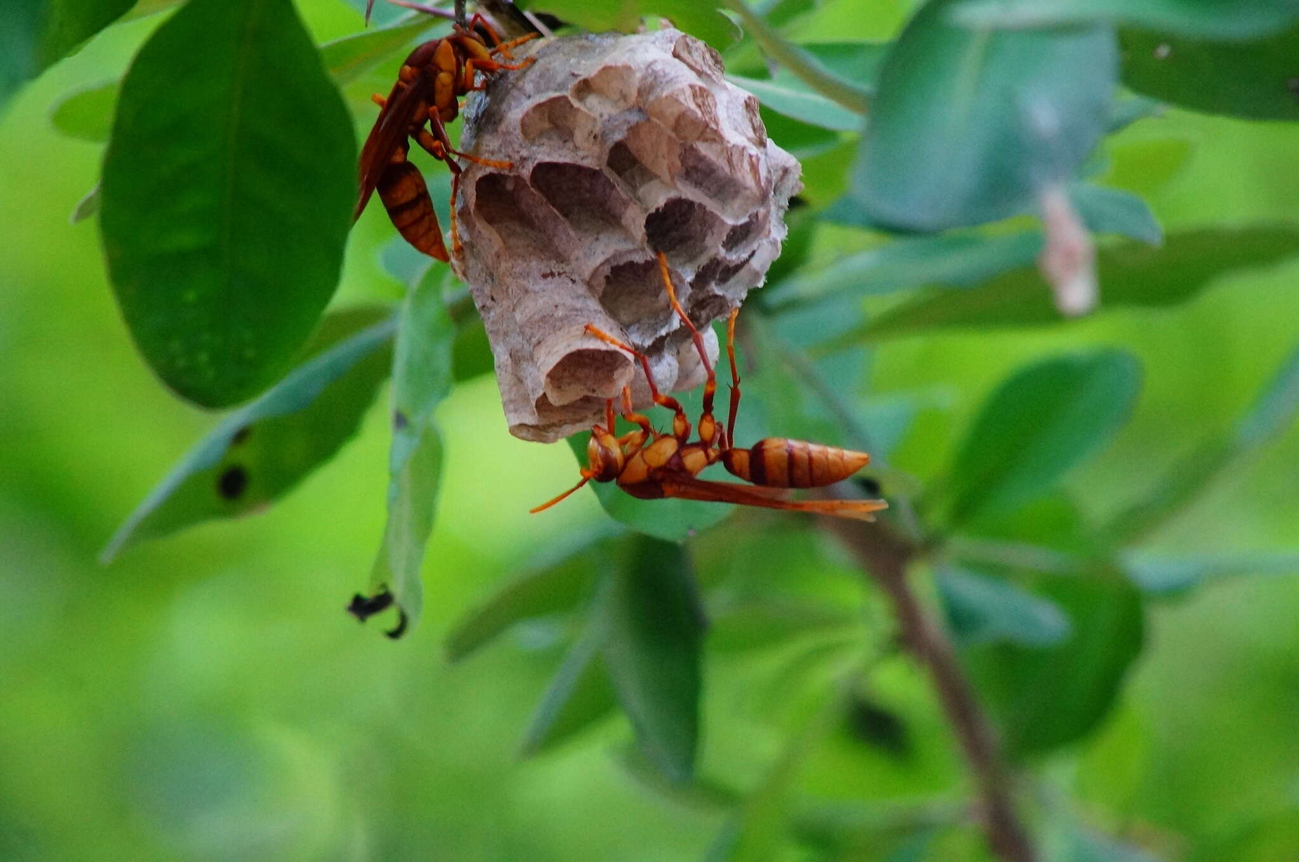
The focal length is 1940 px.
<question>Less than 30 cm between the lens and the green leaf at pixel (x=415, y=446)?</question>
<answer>Yep</answer>
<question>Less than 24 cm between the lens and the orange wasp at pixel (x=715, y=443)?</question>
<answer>Yep</answer>
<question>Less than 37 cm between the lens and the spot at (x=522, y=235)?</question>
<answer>Yep</answer>
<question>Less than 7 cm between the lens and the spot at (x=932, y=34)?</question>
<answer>Nope</answer>
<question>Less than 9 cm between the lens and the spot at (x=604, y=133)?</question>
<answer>Nope</answer>
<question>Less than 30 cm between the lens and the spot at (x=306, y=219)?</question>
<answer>Yep</answer>
